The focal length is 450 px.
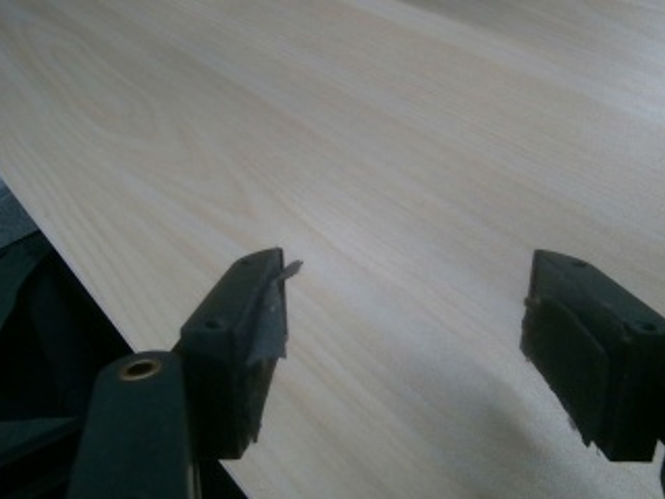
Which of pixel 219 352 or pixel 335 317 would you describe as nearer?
pixel 219 352

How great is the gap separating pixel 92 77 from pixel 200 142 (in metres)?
0.097

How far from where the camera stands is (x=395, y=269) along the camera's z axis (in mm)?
156

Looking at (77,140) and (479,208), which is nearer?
(479,208)

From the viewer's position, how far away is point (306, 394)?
0.139m

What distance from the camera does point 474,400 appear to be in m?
0.128

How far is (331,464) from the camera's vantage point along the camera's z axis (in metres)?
0.127

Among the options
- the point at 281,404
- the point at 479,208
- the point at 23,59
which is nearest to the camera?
the point at 281,404

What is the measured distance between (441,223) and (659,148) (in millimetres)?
88

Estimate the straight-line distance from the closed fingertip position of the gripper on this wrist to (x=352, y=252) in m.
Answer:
0.053

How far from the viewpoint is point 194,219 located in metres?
0.186

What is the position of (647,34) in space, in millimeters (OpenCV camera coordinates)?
(143, -98, 193)

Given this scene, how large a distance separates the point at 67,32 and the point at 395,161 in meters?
0.239

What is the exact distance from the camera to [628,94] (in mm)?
177

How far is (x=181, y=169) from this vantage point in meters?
0.203

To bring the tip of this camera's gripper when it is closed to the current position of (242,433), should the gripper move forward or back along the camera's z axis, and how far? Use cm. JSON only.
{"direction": "back", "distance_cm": 3.7}

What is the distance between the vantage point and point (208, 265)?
0.172m

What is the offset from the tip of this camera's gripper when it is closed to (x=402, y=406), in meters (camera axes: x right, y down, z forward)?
(0.004, 0.040, 0.020)

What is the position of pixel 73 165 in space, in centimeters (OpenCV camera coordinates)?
(-12.0, -3.9, 21.9)

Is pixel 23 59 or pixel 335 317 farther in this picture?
pixel 23 59

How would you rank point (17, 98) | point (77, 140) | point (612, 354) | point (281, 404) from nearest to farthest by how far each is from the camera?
1. point (612, 354)
2. point (281, 404)
3. point (77, 140)
4. point (17, 98)

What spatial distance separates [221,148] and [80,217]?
0.216 ft

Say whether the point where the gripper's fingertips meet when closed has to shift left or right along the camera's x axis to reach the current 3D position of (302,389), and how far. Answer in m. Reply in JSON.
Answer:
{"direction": "left", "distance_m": 0.026}

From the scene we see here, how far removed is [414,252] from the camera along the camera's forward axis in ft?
0.518

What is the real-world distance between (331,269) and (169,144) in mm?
107

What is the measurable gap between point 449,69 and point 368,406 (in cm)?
15.5

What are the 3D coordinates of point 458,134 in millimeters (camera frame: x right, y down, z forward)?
(52, -48, 183)
